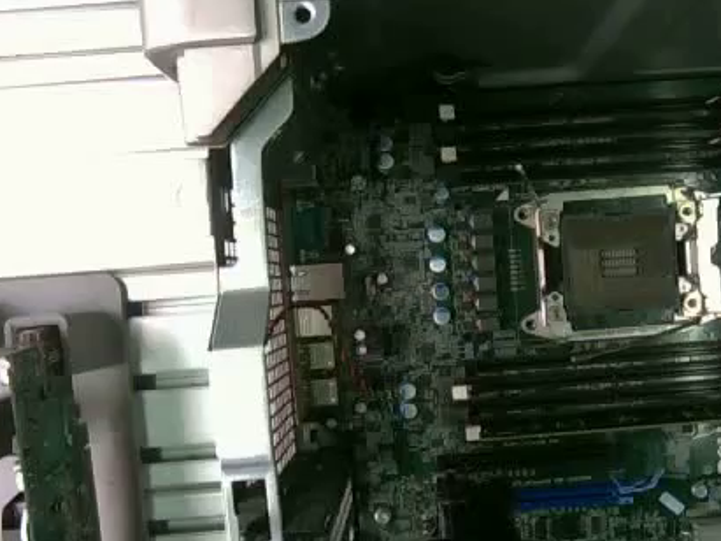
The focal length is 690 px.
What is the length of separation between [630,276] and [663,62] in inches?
4.11

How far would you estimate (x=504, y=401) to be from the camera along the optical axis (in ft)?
1.105

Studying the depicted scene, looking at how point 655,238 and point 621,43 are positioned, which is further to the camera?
point 655,238

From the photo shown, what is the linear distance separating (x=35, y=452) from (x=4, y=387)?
9.2 centimetres

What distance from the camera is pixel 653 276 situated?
0.335m

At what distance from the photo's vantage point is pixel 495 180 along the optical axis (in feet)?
1.128

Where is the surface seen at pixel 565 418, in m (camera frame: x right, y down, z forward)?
(0.103, 0.075, 0.336)

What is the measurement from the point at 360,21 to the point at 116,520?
0.290 meters

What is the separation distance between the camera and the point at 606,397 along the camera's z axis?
1.099ft

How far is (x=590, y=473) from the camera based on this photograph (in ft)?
1.104

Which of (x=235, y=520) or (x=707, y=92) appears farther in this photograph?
(x=707, y=92)

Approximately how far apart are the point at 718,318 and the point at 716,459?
0.073m

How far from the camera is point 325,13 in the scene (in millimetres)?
206

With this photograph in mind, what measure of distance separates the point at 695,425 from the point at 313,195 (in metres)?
0.227

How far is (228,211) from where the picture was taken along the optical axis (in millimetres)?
221

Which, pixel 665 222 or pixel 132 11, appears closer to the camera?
pixel 665 222

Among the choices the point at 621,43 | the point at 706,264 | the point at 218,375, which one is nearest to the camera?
the point at 218,375

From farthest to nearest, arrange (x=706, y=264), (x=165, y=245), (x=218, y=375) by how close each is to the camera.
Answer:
1. (x=165, y=245)
2. (x=706, y=264)
3. (x=218, y=375)

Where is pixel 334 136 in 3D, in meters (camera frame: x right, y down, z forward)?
(-0.012, -0.067, 0.353)

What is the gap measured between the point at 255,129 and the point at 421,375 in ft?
0.563

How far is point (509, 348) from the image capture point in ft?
1.126

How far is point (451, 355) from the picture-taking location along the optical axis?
346 mm

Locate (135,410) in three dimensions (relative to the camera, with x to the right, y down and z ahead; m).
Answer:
(-0.119, 0.075, 0.379)
